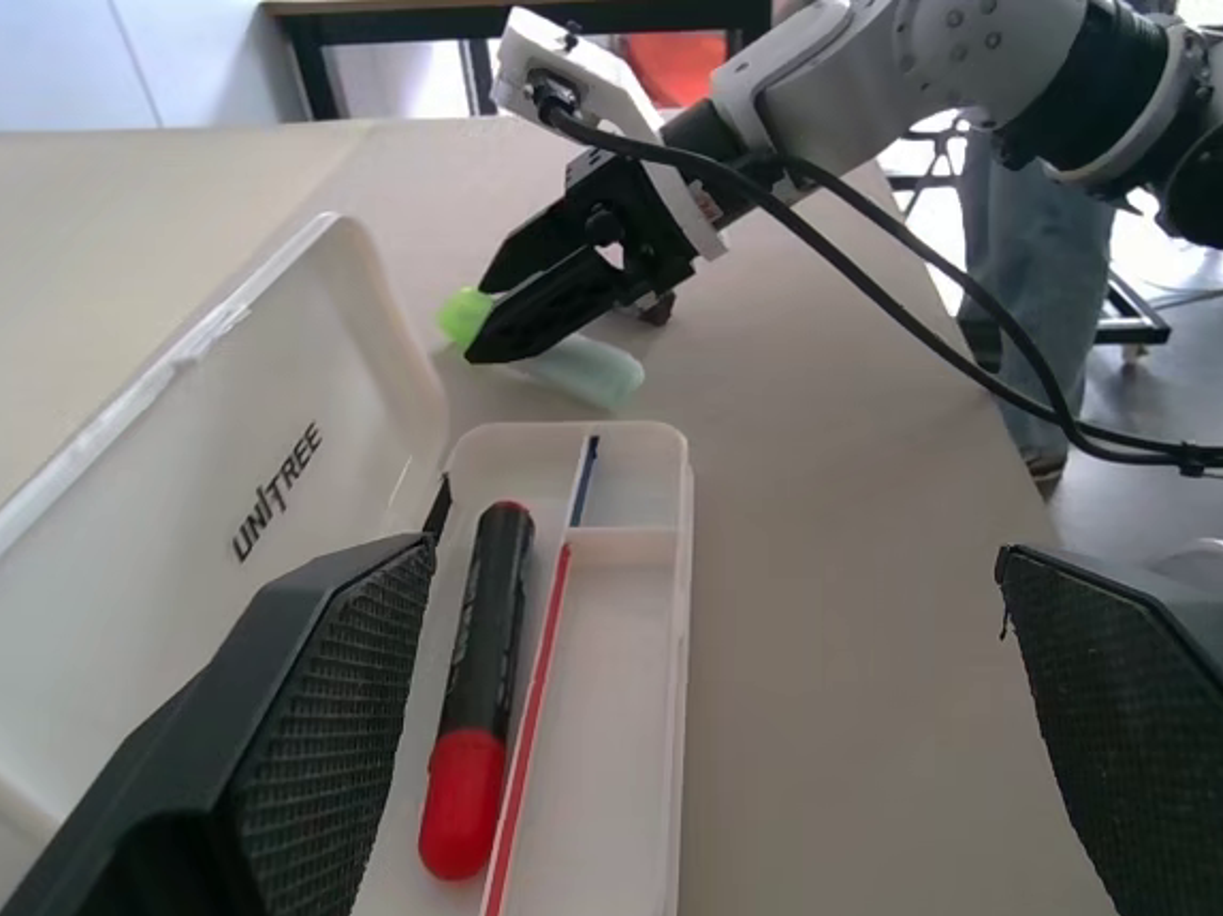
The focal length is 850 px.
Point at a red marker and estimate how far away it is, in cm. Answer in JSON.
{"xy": [459, 801], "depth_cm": 18.7}
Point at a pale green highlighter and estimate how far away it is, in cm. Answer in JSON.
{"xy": [583, 368], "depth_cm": 34.3}
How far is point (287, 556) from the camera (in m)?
0.211
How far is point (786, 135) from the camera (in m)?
0.312
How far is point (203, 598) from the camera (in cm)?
18.0
